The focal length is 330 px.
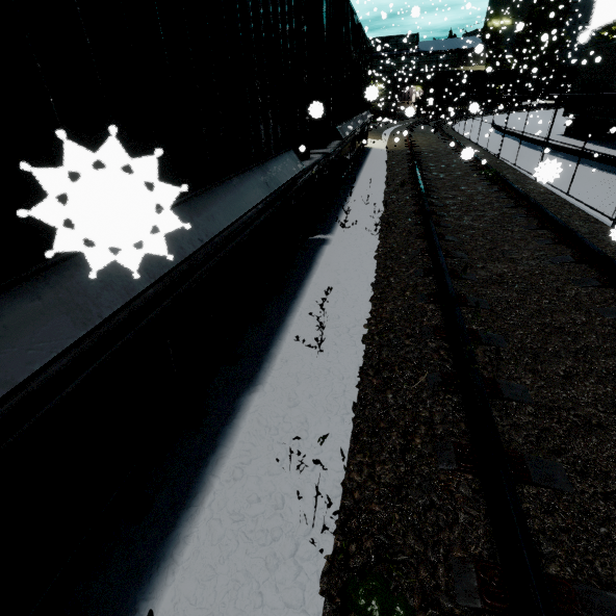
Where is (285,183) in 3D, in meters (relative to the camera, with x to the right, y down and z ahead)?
(-0.23, -1.29, 3.40)

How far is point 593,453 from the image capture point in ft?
7.79

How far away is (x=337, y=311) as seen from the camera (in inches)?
160

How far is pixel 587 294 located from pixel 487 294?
1.15 metres

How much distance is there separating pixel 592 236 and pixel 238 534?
6850mm

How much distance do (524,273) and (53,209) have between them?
5.40 metres

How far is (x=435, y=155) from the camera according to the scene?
45.0 feet

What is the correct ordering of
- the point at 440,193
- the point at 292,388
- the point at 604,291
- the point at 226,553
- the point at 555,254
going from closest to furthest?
1. the point at 226,553
2. the point at 292,388
3. the point at 604,291
4. the point at 555,254
5. the point at 440,193

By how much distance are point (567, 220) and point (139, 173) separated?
316 inches

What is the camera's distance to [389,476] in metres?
2.31

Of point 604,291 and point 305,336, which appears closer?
point 305,336

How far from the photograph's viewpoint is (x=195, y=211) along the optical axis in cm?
204

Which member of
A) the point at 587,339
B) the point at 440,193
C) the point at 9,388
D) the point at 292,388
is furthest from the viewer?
the point at 440,193

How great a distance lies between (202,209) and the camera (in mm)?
2104

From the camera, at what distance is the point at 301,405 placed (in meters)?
2.81

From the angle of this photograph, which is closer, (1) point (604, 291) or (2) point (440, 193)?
(1) point (604, 291)

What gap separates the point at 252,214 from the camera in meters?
2.57

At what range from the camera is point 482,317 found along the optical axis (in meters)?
3.78

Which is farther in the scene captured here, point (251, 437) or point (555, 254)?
point (555, 254)

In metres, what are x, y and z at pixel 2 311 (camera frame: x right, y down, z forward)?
(-0.99, 0.01, 1.05)

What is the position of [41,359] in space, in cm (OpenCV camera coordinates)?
(-88, 17, 109)

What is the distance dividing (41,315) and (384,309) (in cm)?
350

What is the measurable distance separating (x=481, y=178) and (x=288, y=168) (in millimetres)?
8237
